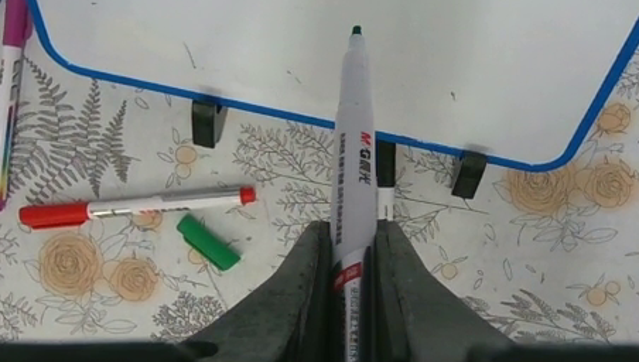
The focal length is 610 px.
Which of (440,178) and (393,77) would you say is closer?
(393,77)

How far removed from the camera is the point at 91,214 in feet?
1.225

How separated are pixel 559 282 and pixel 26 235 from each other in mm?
326

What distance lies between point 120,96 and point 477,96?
21.3 centimetres

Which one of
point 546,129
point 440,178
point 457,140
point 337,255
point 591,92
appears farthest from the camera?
point 440,178

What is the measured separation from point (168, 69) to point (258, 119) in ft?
0.198

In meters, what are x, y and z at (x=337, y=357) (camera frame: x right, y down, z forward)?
(0.003, 0.030, 0.106)

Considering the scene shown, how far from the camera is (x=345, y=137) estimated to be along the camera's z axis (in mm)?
146

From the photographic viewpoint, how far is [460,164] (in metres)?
0.337

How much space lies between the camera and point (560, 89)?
290mm

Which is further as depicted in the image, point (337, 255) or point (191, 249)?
point (191, 249)

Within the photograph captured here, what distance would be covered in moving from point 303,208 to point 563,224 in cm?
15.6

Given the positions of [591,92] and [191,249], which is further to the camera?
[191,249]

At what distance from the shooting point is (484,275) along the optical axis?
1.192ft

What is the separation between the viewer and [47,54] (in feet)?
1.153

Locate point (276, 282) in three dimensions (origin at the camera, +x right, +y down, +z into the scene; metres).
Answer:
(-0.007, 0.017, 0.105)

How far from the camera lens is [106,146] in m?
0.380

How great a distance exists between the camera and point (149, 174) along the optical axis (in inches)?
14.89

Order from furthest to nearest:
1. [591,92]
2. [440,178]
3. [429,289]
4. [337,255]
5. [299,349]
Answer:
[440,178] → [591,92] → [337,255] → [429,289] → [299,349]

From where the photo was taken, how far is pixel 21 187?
1.265 ft

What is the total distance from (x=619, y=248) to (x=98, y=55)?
0.321 m

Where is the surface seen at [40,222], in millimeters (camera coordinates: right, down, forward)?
(-166, 25, 376)

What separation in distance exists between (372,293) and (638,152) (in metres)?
0.300
